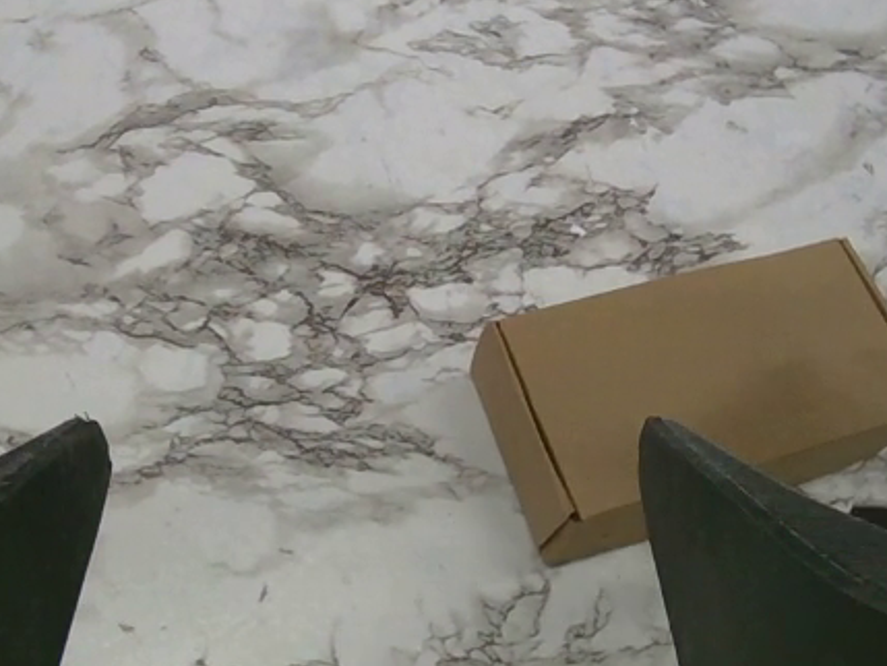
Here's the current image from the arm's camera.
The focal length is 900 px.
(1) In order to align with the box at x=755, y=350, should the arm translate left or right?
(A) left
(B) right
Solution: B
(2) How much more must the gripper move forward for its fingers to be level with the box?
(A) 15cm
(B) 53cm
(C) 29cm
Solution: A
